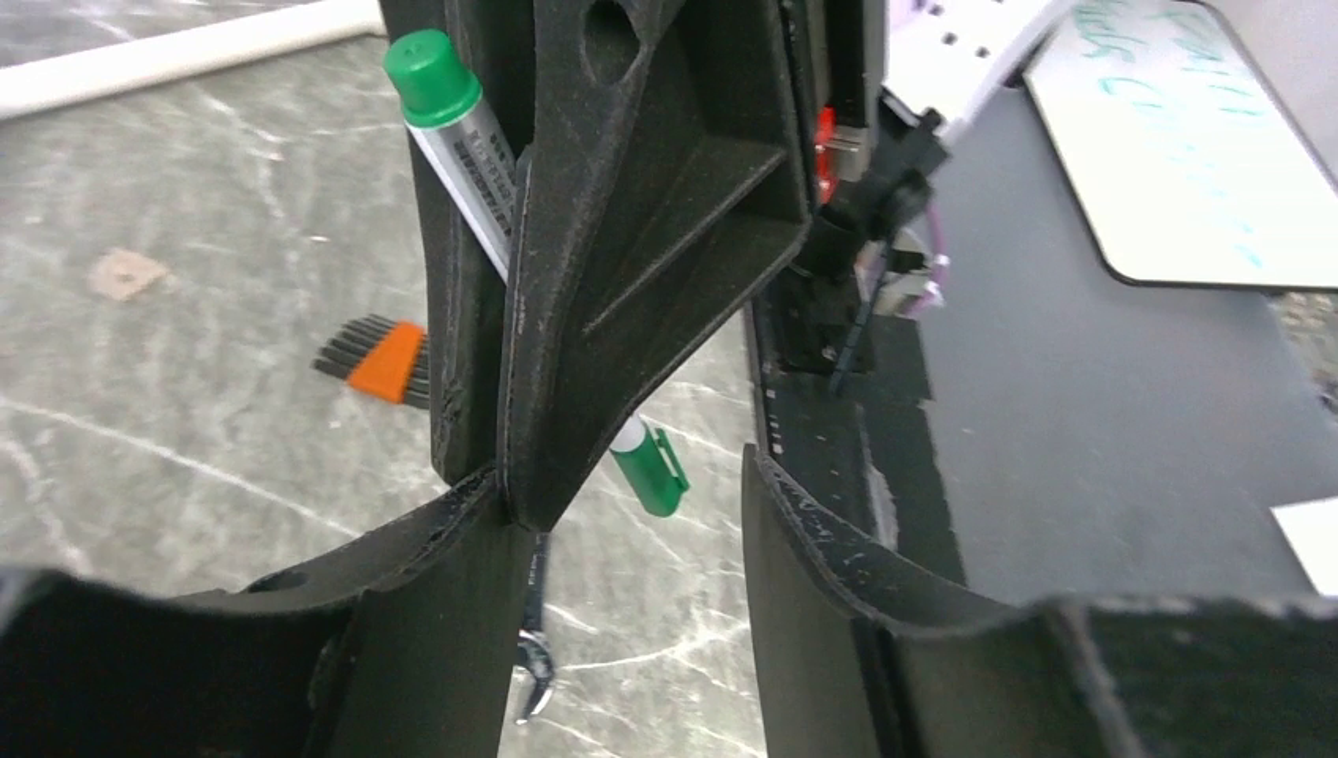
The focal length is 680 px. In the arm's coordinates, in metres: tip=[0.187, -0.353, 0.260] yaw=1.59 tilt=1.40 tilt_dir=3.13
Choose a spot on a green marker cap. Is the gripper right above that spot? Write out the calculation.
Green marker cap: pixel (439, 87)
Spot straight below the gripper: (566, 639)
Error right in the image ~ -0.039 m
Error up in the image ~ 0.019 m
Image right, in the arm's axes = (cos(yaw), sin(yaw)) = (cos(1.59), sin(1.59)) = (-0.019, 1.000)
Image up, in the arm's axes = (-sin(yaw), cos(yaw)) = (-1.000, -0.019)
Move = error right * image right + error up * image up = -0.039 * (-0.019, 1.000) + 0.019 * (-1.000, -0.019) = (-0.018, -0.039) m
New position = tip + move = (0.187, -0.353) + (-0.018, -0.039) = (0.169, -0.392) m
Distance to move = sqrt((-0.018)**2 + (-0.039)**2) = 0.043 m
Lined up (within 0.02 m)? 0.043 >= 0.02, so no
